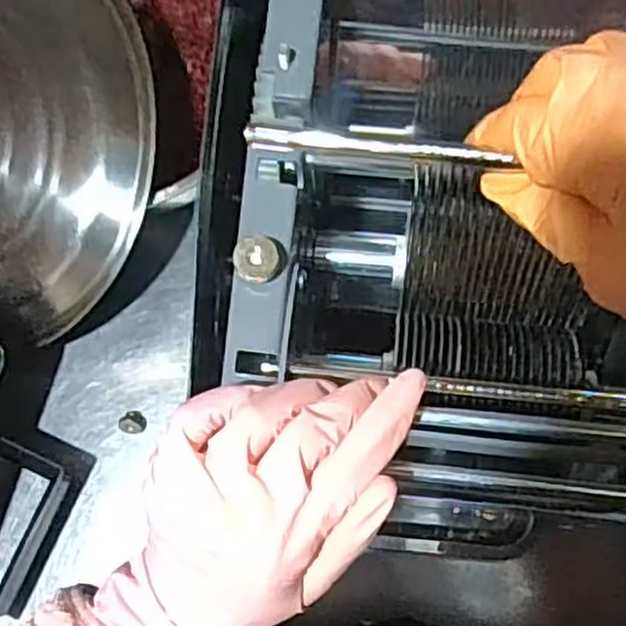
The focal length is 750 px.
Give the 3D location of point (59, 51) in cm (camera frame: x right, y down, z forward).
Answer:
(-18.1, -17.6, 60.5)

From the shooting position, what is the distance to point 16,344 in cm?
64.4

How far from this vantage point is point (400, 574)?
57.9 cm

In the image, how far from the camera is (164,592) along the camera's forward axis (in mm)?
316

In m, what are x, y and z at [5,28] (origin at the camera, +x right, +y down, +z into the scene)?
(-0.226, -0.197, 0.626)

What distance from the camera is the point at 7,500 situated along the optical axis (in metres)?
0.625

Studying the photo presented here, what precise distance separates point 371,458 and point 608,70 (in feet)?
0.505

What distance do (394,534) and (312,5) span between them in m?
0.385

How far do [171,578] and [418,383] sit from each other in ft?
0.444

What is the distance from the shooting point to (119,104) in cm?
58.5

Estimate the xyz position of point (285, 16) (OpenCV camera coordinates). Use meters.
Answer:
(-0.011, -0.121, 0.365)

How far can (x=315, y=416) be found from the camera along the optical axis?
297 millimetres

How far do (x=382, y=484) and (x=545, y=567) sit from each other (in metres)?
0.360

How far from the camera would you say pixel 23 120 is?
0.599 meters

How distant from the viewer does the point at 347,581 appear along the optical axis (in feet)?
1.869

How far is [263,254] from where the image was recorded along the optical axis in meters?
0.333

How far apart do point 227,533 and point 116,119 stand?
38.2cm
